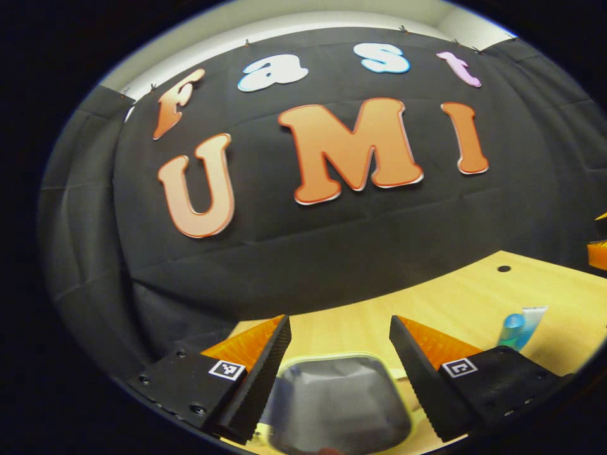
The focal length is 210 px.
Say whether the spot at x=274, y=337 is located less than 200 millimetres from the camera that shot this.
Yes
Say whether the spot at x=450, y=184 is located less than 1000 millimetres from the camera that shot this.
Yes
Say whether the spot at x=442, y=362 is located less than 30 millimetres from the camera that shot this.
No
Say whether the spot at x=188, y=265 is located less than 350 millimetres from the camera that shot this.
No
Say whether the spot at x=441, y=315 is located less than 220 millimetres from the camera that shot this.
No
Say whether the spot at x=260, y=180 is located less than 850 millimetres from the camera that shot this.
Yes
